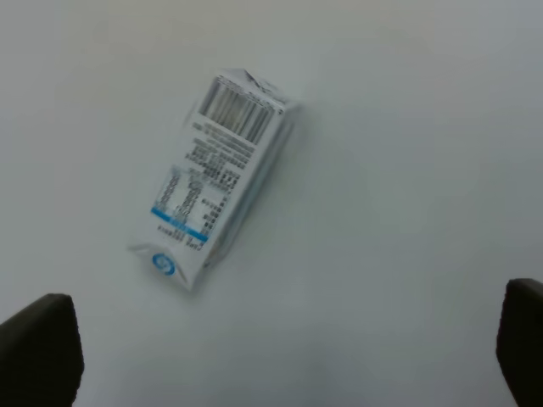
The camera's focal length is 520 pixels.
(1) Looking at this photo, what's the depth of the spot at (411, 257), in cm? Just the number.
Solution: 29.6
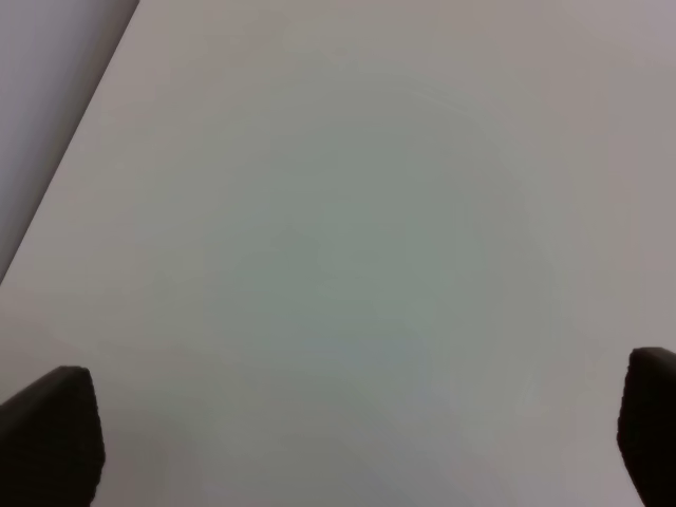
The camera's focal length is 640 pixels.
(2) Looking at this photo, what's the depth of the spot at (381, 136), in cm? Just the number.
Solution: 45.5
